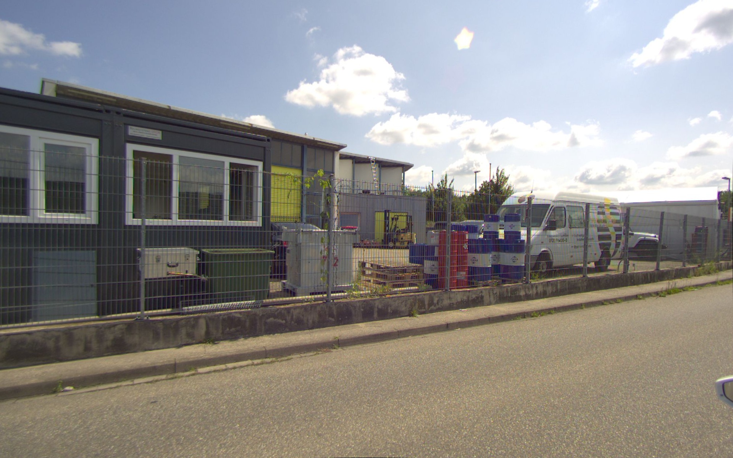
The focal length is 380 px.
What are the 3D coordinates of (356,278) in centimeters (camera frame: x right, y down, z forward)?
(-25, 84, 714)

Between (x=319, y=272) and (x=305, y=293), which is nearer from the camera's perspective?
(x=305, y=293)

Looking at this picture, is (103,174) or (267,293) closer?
(103,174)

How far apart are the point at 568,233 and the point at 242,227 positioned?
978cm

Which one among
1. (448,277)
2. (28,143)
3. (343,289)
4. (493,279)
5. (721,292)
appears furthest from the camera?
(721,292)

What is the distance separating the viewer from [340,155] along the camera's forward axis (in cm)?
2613

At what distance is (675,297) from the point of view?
29.8 feet

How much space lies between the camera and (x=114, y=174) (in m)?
4.91

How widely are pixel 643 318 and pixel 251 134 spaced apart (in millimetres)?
7554

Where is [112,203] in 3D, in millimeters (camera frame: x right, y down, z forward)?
(-3405, -361, 4972)

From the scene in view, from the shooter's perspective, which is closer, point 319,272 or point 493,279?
point 319,272

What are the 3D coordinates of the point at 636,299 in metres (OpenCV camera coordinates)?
(6.04, 1.48, 8.48)

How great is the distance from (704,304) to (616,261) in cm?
317

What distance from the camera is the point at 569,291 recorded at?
8.94 meters

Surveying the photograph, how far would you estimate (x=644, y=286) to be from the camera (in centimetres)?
1017

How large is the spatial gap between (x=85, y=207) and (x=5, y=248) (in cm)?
88

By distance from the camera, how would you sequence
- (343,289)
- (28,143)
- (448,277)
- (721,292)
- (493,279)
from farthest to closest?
(721,292) > (493,279) > (448,277) > (343,289) > (28,143)

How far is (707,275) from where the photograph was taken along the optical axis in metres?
13.2

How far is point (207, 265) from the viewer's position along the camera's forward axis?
519 cm

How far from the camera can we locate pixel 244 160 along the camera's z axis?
20.5 ft

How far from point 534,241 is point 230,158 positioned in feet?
26.0

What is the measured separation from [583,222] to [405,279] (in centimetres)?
554

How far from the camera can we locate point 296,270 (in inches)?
255
